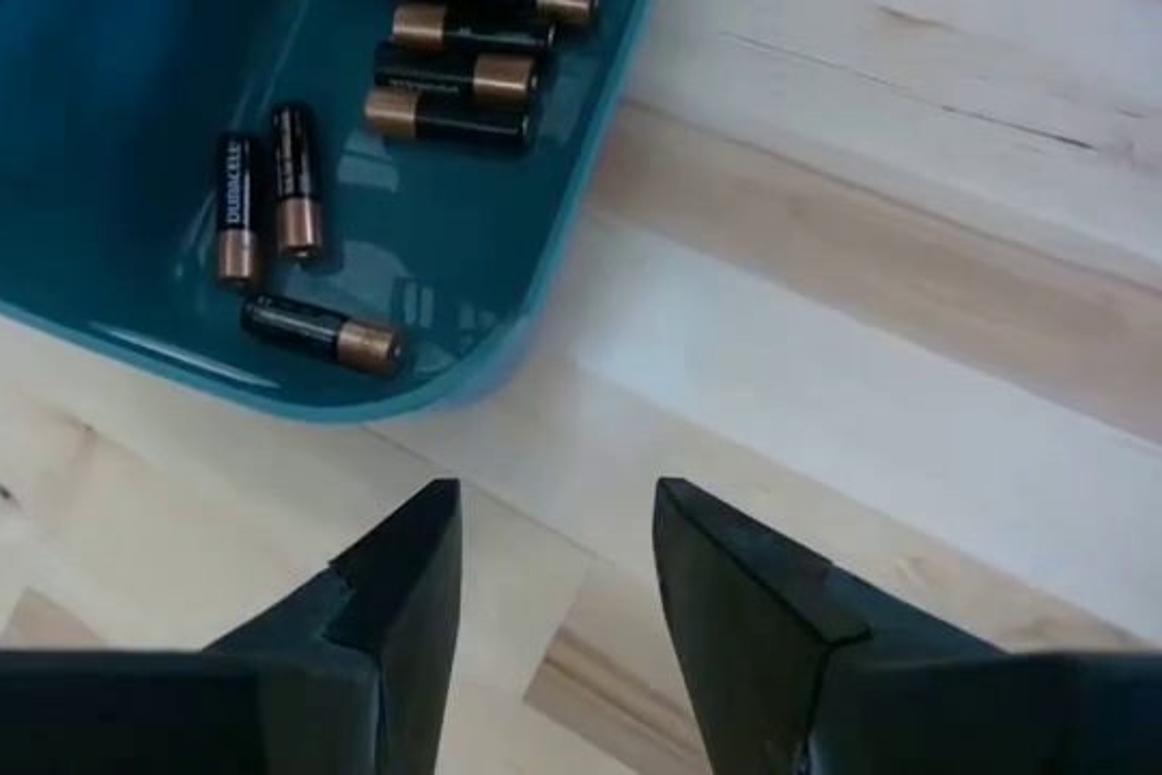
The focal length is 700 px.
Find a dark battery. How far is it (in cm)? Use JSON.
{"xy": [302, 326], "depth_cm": 20.0}
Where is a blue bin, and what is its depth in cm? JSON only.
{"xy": [93, 89], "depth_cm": 18.8}
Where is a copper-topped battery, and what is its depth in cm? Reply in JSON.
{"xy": [293, 121], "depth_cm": 21.2}
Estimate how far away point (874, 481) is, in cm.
17.7
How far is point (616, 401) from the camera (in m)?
0.194
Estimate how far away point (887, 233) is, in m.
0.186
